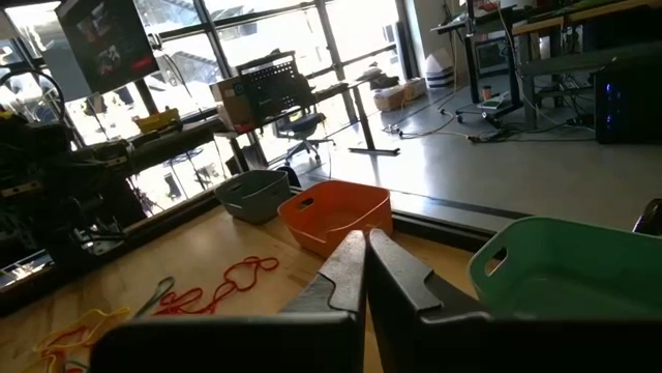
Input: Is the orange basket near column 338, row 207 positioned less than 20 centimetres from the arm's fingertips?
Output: nope
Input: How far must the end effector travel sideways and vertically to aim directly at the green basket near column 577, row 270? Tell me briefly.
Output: The move is 19 centimetres right and 10 centimetres down.
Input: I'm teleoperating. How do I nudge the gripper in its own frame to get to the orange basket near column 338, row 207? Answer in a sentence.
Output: It's 1 centimetre left, 15 centimetres down and 38 centimetres forward in the gripper's frame.
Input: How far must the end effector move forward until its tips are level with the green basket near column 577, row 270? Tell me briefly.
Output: Looks like 14 centimetres.
